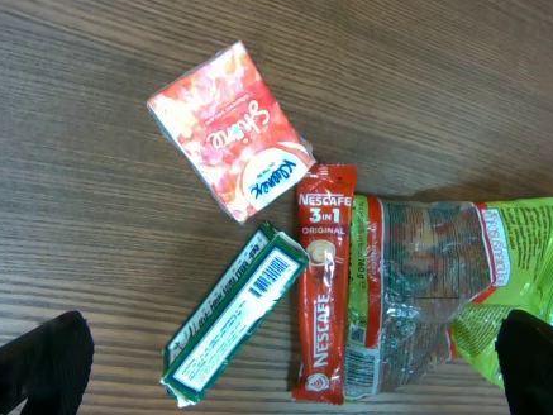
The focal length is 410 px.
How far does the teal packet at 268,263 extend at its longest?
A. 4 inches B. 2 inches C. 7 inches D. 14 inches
A

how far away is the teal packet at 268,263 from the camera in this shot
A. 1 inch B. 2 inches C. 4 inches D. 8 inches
D

